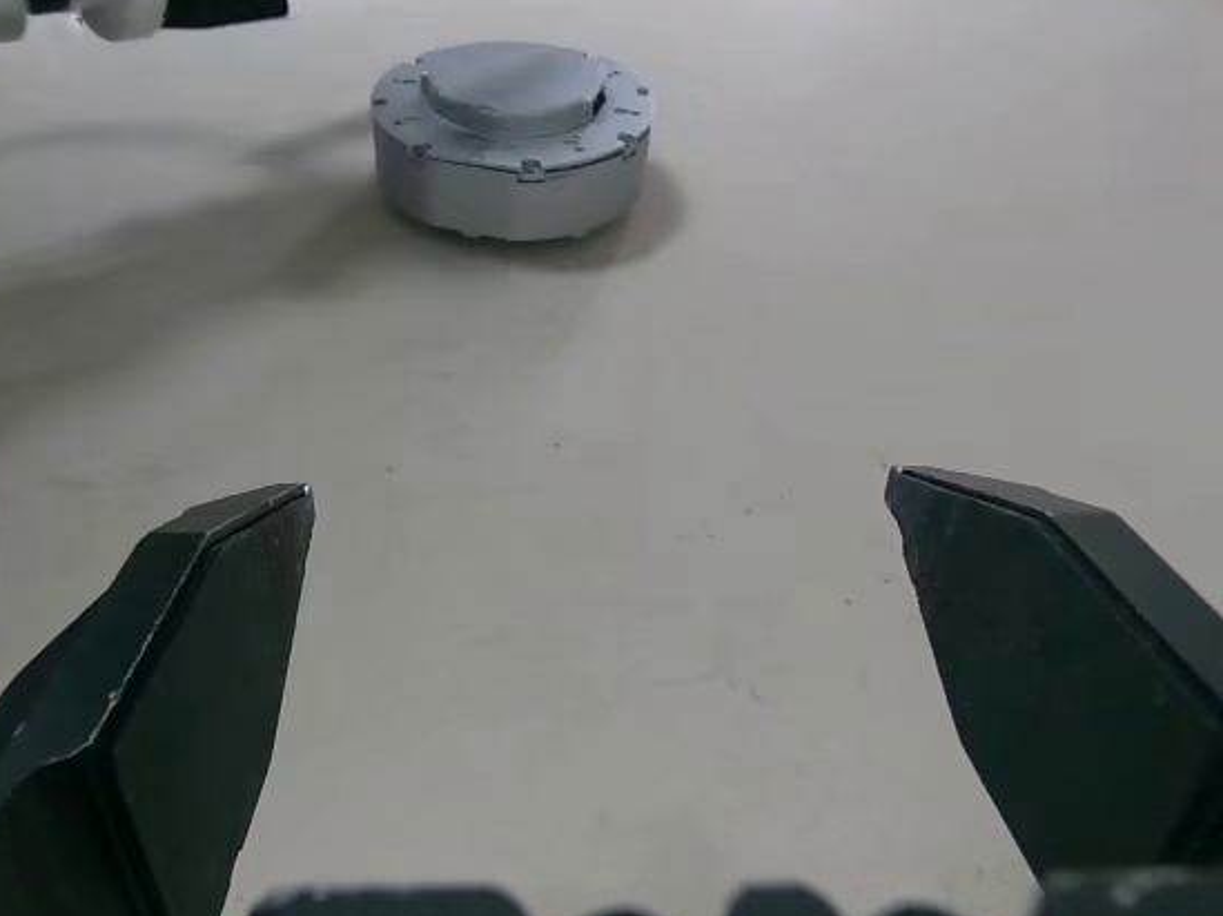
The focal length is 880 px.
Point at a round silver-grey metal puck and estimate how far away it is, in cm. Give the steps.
Pixel: (506, 141)
Edge pixels: (375, 141), (647, 141)
Size in the image = 647 - 375 = 272 px
Physical size ≈ 9.3 cm
Depth = focal length · physical size / size in the image = 880 · 9.3 / 272 = 30.1 cm
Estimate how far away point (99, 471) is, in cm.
22.8
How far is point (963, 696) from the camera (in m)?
0.088
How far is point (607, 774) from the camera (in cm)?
16.8
